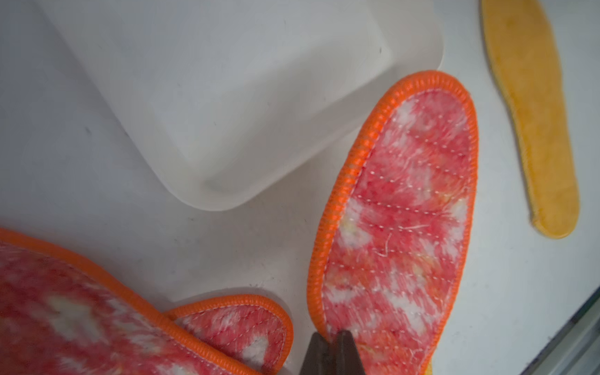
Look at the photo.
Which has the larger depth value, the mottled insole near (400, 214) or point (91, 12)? point (91, 12)
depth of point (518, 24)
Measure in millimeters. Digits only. 202
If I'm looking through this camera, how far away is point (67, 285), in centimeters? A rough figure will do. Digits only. 14
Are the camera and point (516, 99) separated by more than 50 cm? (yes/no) No.
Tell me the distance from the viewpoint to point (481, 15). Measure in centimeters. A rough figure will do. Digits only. 20
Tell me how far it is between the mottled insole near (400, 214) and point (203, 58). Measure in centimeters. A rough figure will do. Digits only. 15
